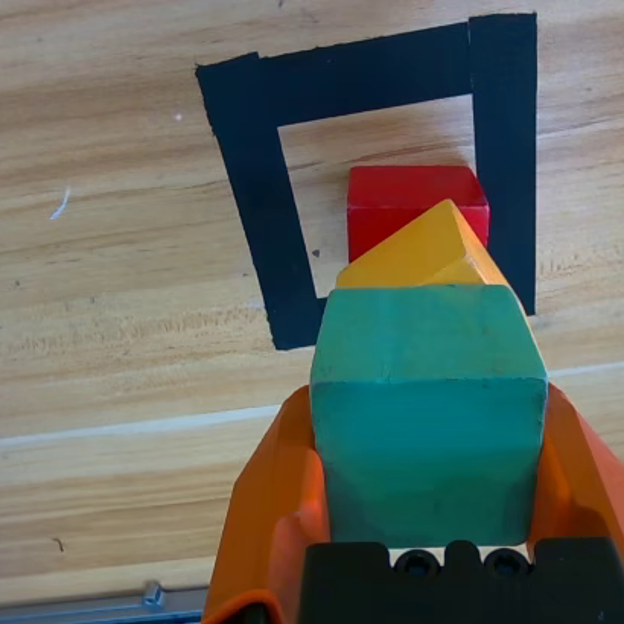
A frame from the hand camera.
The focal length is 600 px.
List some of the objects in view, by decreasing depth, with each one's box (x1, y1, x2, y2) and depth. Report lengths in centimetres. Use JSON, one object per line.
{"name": "black tape square", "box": [196, 14, 537, 350], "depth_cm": 18.0}
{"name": "red cube block", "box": [347, 166, 490, 262], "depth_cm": 17.0}
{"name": "yellow triangular block", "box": [336, 199, 508, 288], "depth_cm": 14.0}

